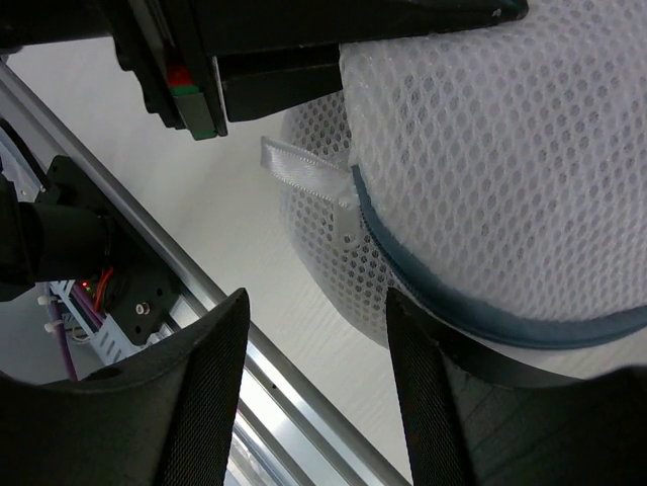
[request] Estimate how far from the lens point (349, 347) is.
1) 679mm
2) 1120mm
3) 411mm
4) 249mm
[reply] 4
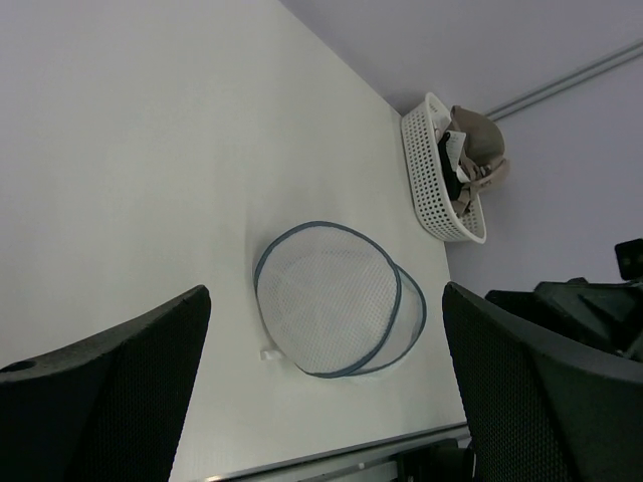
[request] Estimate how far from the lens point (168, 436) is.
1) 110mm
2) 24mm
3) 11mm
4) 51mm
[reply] 1
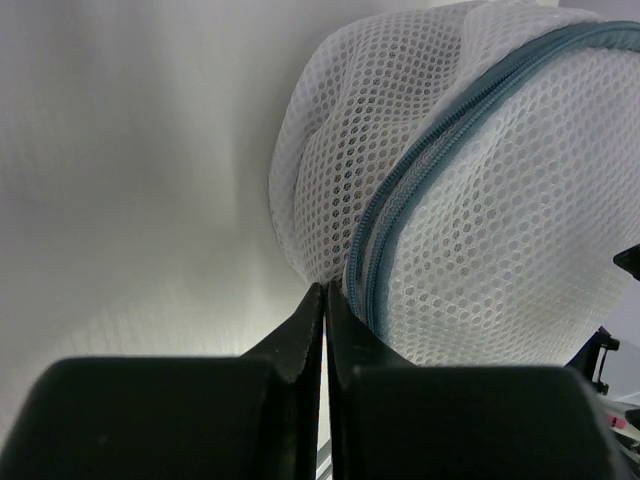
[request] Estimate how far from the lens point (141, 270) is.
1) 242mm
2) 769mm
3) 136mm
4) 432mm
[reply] 3
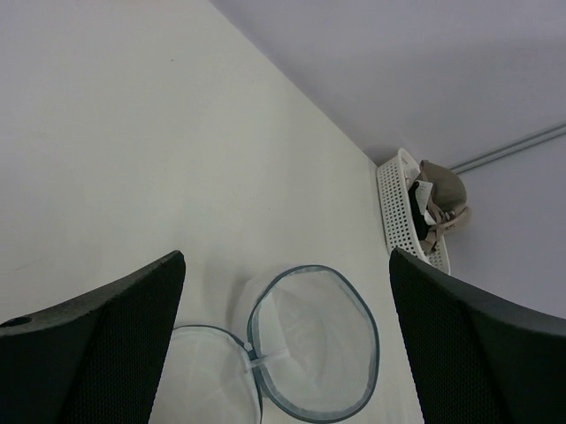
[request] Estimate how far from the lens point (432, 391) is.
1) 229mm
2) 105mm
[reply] 2
